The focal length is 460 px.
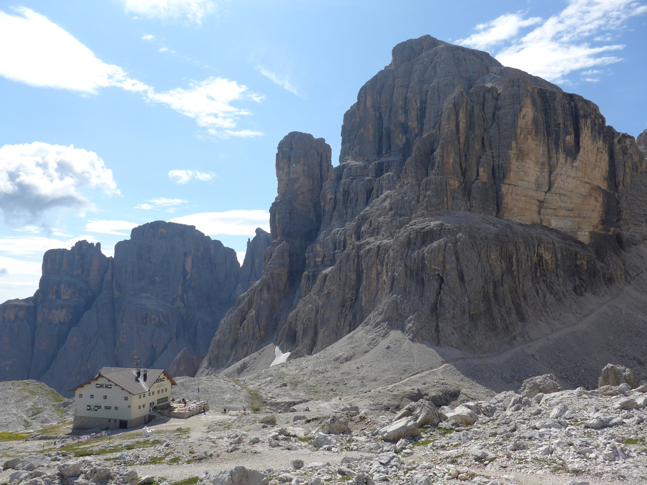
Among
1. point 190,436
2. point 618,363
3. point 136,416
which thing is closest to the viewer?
point 190,436

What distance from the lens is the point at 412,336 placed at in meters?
76.3

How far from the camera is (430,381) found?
65625 mm

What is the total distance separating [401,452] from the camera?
1184 inches

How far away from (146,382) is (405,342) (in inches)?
1607

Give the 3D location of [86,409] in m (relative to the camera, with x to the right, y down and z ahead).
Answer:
(-27.24, 19.18, 52.56)

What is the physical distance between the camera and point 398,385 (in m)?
64.4

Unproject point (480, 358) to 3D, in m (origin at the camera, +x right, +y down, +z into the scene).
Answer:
(24.73, 18.17, 71.81)

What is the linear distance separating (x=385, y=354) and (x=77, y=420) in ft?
146

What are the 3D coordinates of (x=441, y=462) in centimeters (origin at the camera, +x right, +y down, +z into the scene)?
(679, 1263, 2622)

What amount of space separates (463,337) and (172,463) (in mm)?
54453

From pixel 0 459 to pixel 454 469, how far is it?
3515 cm

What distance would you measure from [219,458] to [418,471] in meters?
15.5

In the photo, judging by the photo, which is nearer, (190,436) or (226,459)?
(226,459)

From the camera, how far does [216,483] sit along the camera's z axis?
2394cm

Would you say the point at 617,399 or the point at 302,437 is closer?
the point at 617,399

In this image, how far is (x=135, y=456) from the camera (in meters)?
34.3

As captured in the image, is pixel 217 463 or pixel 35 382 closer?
pixel 217 463

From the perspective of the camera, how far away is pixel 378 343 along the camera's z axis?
260 feet

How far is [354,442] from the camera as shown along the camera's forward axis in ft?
117

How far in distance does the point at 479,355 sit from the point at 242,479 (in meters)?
56.7

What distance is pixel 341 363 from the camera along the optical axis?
260 feet

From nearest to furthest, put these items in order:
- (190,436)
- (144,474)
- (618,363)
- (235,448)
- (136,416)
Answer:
(144,474)
(235,448)
(190,436)
(136,416)
(618,363)
